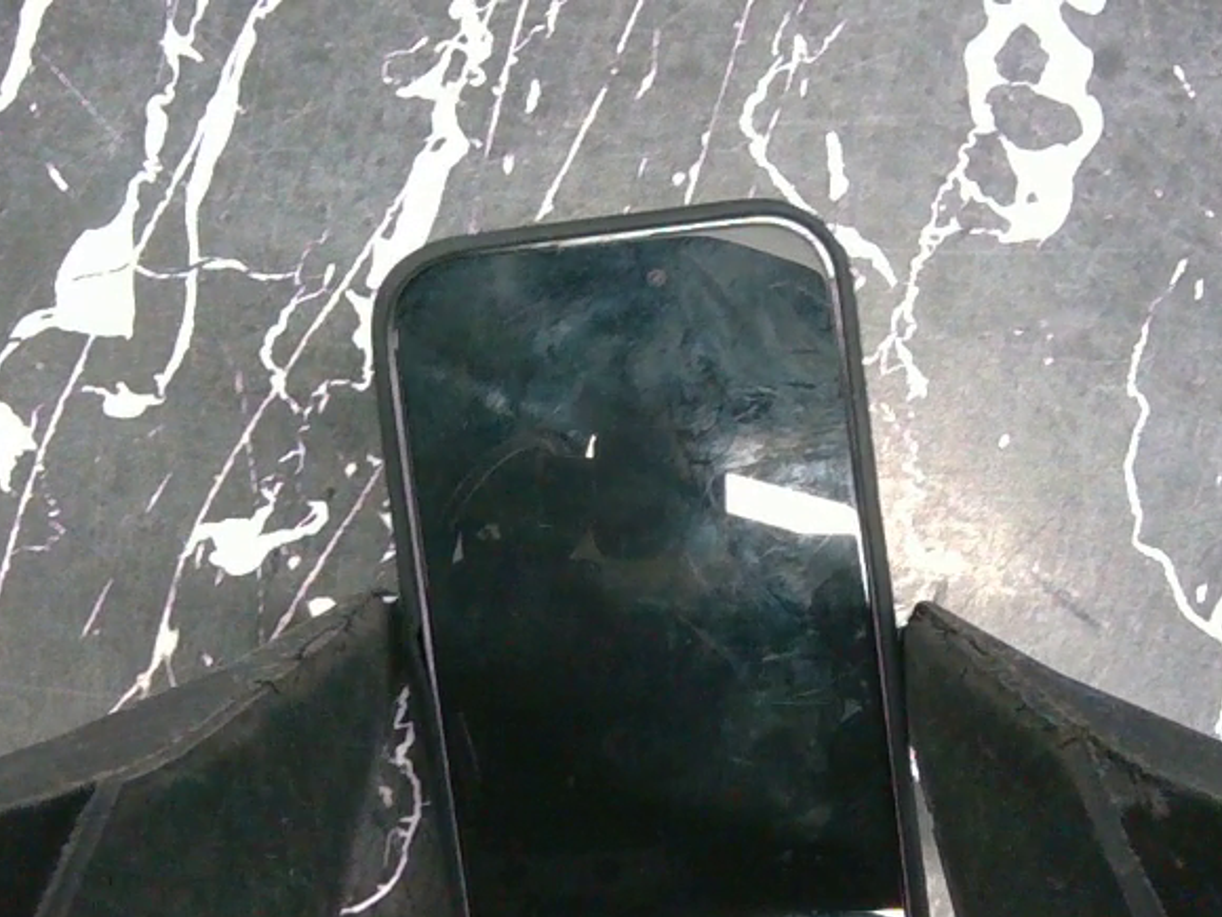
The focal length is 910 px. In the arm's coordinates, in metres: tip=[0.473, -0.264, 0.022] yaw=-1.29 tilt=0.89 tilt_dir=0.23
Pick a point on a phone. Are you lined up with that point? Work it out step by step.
Phone: at (645, 528)
Where the gripper would land if it went straight down: (643, 623)
Error right in the picture ≈ 0.000 m
Error up in the picture ≈ 0.016 m
Picture right, in the arm's axes = (cos(yaw), sin(yaw)) = (cos(-1.29), sin(-1.29)) = (0.277, -0.961)
Picture up, in the arm's axes = (-sin(yaw), cos(yaw)) = (0.961, 0.277)
Move = error right · picture right + error up · picture up = 0.000 · (0.277, -0.961) + 0.016 · (0.961, 0.277) = (0.015, 0.004) m
Target = tip + move = (0.473, -0.264) + (0.015, 0.004) = (0.488, -0.260) m
Length of the move = √(0.015² + 0.004²) = 0.016 m
Lined up (within 0.02 m)? 0.016 < 0.02, so yes
